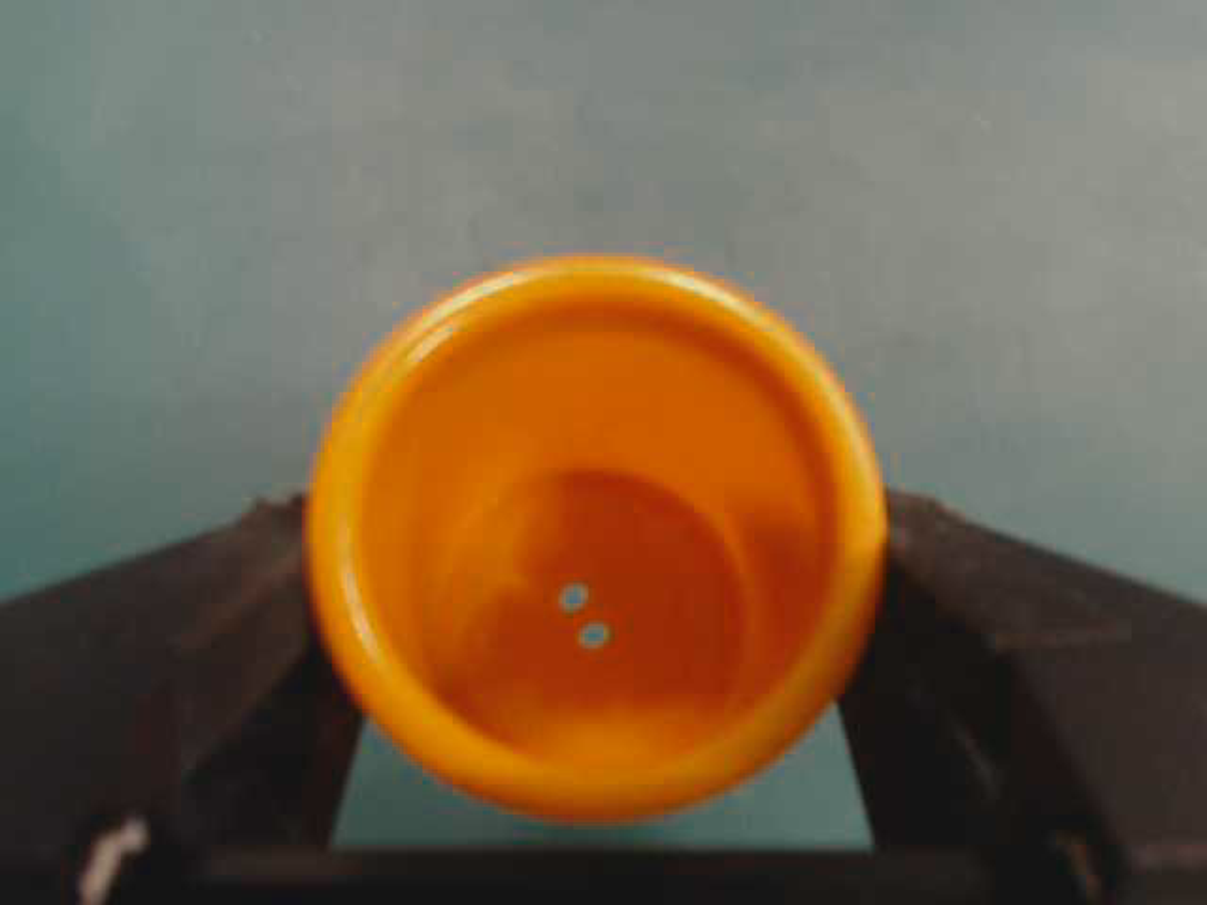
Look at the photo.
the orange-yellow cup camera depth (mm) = 156
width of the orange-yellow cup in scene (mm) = 54
